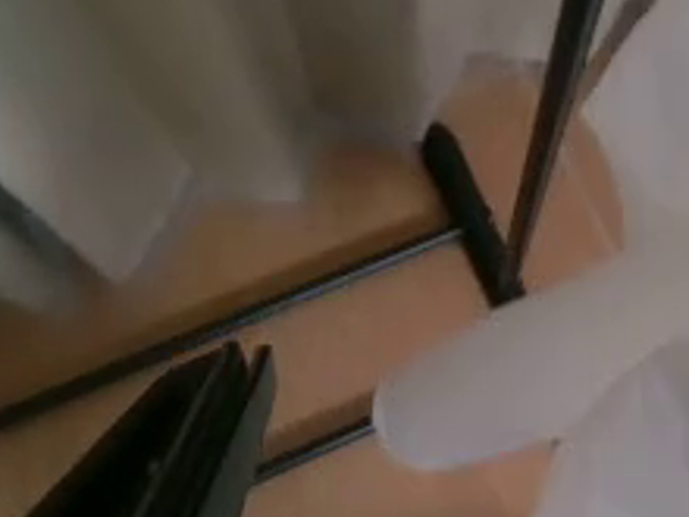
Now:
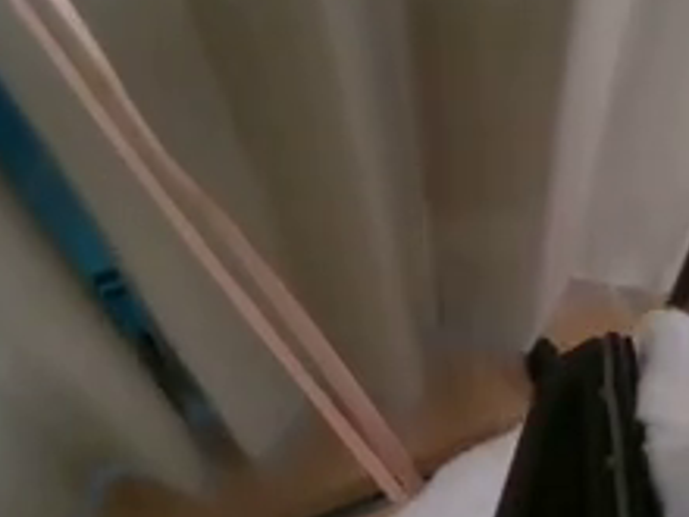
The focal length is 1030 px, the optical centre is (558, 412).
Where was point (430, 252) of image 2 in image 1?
[290, 21]
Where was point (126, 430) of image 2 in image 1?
out of view
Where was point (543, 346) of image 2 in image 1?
[438, 132]
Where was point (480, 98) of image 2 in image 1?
out of view
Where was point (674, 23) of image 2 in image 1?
out of view
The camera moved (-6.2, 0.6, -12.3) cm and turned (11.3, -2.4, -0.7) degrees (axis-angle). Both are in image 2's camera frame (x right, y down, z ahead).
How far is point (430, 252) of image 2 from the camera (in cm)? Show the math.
Match in image 1: (290, 21)
Lens distortion: small
Without the rotation = (290, 21) rotated by (-11.3, 2.4, 0.7) degrees = (352, 240)
Shift in x = 352 - 430 = -78 px
Pixels from centre = 352 - 558 = -206 px
Depth = (focal length × move right - pixels from centre × move ahead) / shift = (1030 × (-6.2) - (-206) × (-12.3)) / (-78) = (-6386 - 2533.8) / (-78) = -8919.8 / (-78) = 114.4 cm
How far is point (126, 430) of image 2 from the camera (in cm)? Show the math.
Match in image 1: out of view, so can't triangulate
Depth ≈ 102.1 cm
